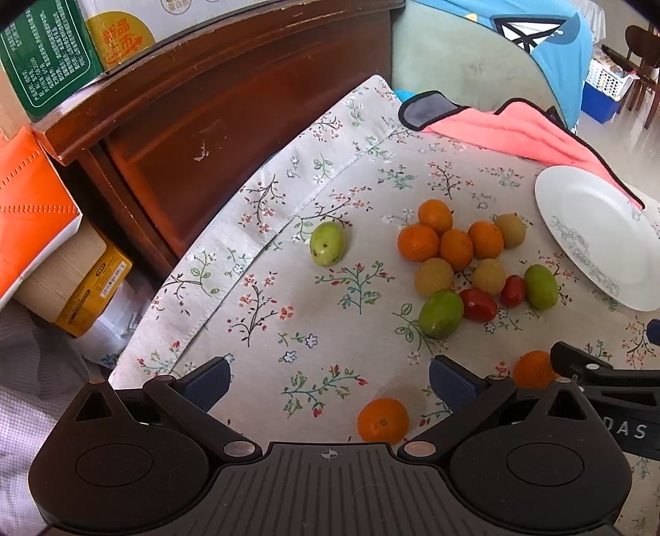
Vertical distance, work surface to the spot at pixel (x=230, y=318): 0 in.
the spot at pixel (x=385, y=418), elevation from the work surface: 1 in.
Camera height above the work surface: 8 in.
